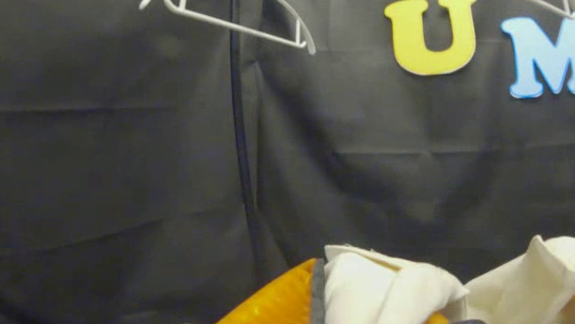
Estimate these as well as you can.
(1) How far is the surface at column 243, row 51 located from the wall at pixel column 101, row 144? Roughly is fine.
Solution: Roughly 0.62 meters
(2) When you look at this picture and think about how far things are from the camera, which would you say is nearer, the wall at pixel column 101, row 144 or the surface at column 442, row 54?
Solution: The wall at pixel column 101, row 144
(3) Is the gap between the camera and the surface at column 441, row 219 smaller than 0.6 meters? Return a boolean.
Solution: False
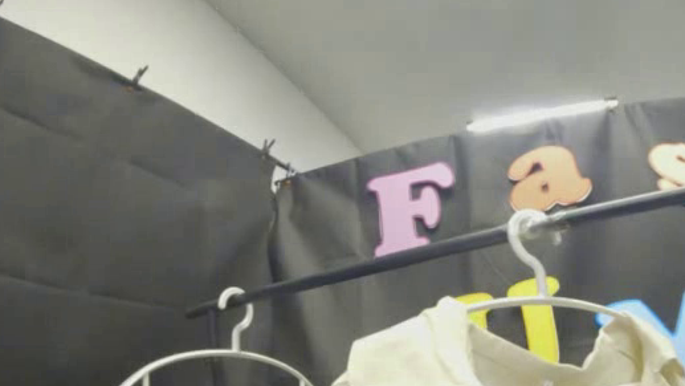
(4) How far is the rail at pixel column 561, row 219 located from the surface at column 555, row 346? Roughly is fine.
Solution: Roughly 0.66 meters
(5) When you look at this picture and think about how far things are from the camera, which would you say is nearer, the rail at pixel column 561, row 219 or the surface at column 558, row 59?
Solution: The rail at pixel column 561, row 219
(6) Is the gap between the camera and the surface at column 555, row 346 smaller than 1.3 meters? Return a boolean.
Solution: True
